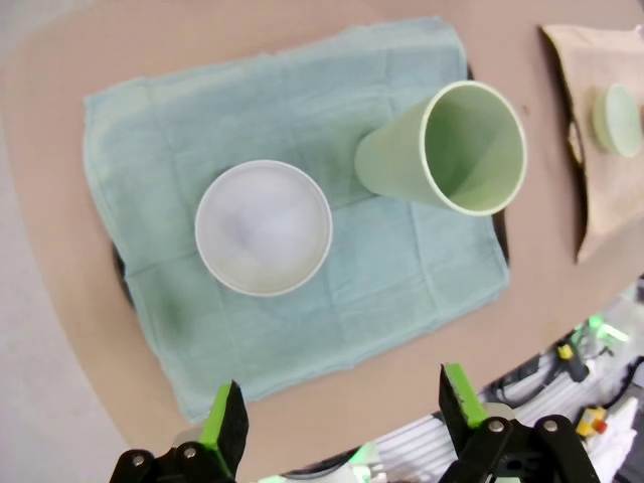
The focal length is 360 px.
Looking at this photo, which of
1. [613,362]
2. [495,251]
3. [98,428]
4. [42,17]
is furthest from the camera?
[613,362]

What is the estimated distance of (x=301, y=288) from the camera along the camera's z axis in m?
0.36

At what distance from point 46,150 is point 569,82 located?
61.2cm

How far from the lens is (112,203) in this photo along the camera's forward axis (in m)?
0.30

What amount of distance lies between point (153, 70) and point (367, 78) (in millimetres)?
212

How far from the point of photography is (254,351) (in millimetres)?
356

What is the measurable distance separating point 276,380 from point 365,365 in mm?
111

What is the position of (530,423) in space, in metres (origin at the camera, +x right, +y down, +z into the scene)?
(0.524, 0.423, 0.710)

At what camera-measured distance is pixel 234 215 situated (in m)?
0.32

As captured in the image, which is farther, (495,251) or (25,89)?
(495,251)

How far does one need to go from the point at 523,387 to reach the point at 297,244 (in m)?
0.66

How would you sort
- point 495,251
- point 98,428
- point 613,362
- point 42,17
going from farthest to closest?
point 613,362 → point 495,251 → point 98,428 → point 42,17

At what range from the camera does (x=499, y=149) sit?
233mm

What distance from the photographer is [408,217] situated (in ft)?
1.27

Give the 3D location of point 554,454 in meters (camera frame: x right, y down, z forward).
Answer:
(0.060, 0.052, 0.067)

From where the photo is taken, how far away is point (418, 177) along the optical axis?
0.714ft

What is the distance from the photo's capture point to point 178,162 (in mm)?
310

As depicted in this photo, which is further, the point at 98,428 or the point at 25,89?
the point at 98,428

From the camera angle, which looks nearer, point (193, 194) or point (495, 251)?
point (193, 194)

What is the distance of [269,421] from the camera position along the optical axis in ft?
1.26

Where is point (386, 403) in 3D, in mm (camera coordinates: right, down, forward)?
(92, 197, 435)

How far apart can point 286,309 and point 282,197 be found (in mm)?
113

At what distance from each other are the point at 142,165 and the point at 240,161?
9.2 cm
